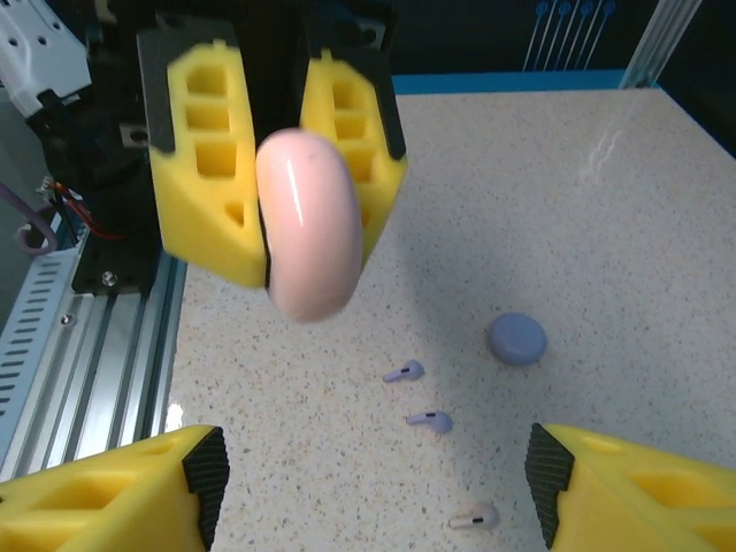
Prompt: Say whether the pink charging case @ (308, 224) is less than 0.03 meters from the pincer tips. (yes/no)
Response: No.

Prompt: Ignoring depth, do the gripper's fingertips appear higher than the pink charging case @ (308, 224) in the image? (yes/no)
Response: No.

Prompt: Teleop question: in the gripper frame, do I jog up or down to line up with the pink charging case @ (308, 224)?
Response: up

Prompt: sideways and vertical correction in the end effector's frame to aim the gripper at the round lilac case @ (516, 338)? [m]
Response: 0.12 right / 0.15 down

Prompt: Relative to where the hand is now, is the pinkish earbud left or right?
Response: right

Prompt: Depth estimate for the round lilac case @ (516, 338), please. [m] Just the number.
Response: 0.39

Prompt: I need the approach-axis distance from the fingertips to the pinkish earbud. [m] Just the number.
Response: 0.14

